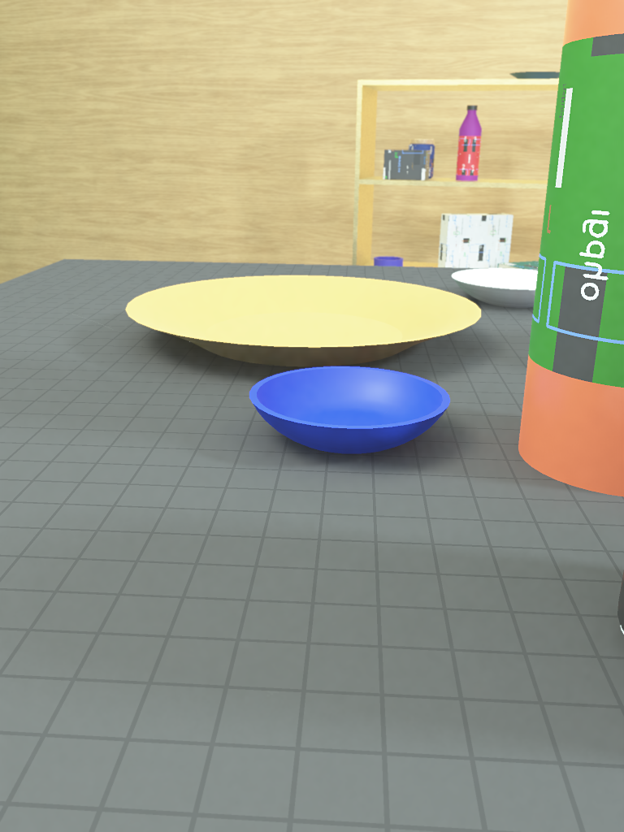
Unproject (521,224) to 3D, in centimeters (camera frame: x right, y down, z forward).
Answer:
(77.7, -71.1, 284.7)

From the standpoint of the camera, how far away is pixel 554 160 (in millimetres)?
270

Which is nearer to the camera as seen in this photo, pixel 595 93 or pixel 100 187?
pixel 595 93

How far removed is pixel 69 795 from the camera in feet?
0.477

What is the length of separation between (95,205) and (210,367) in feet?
10.069

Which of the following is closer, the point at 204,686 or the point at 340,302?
the point at 204,686

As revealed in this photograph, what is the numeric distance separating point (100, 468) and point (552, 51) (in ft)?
9.269

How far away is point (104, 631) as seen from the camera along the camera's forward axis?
19.4 centimetres

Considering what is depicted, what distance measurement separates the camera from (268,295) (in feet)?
1.834

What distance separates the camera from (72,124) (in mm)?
3150

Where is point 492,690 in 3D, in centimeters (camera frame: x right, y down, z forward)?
(4.1, 6.3, 17.5)

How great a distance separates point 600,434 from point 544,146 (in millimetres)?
2756

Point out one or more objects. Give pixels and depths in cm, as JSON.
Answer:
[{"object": "plate", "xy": [303, 318], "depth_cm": 52.7}]

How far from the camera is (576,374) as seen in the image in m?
0.270

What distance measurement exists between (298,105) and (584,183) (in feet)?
9.432

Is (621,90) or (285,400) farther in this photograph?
(285,400)

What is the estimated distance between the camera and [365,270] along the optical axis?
753mm

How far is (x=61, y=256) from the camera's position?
3.356m
